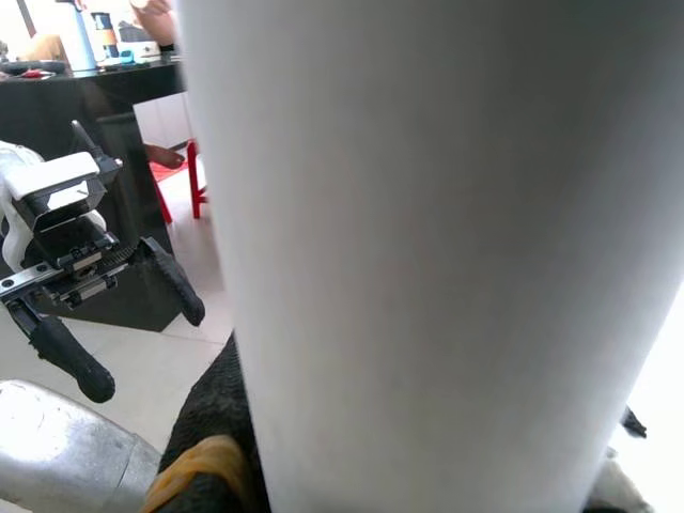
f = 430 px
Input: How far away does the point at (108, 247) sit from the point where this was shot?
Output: 278 mm
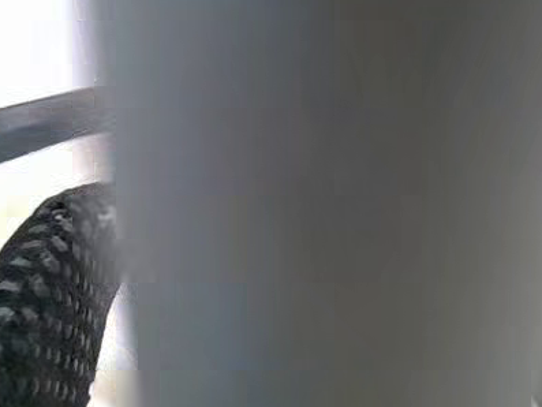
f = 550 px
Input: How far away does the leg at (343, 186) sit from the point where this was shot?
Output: 47 mm
